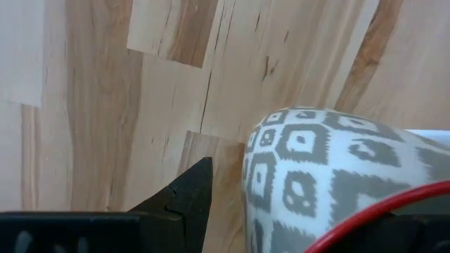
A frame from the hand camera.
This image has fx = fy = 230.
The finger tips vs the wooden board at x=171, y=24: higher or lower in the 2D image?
Lower
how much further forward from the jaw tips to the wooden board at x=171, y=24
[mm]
About 43 mm
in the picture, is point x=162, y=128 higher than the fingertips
Yes
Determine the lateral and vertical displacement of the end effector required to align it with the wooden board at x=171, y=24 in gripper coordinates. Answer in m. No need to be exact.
0.04 m left; 0.07 m up
